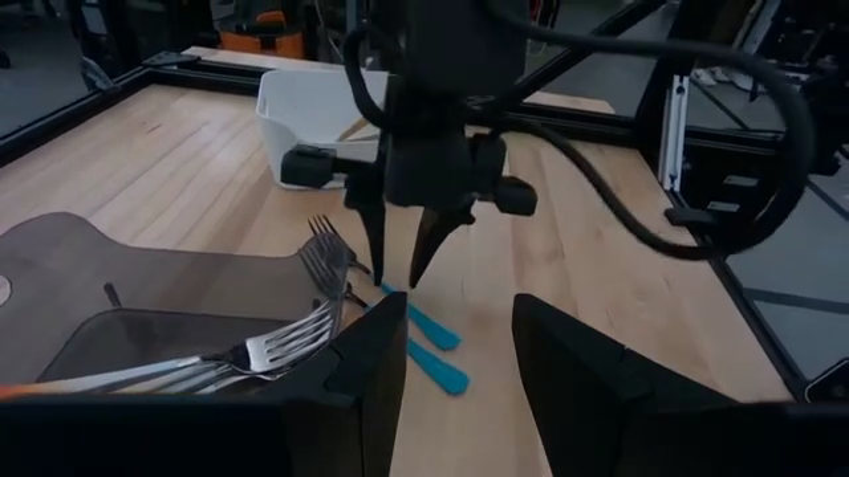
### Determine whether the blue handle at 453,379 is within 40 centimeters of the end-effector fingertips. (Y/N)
Y.

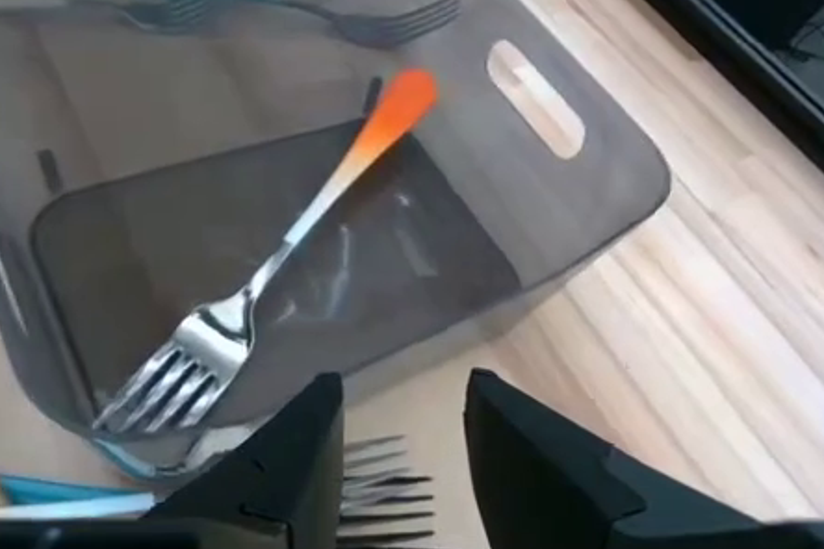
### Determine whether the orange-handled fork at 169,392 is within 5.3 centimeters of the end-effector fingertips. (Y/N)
N.

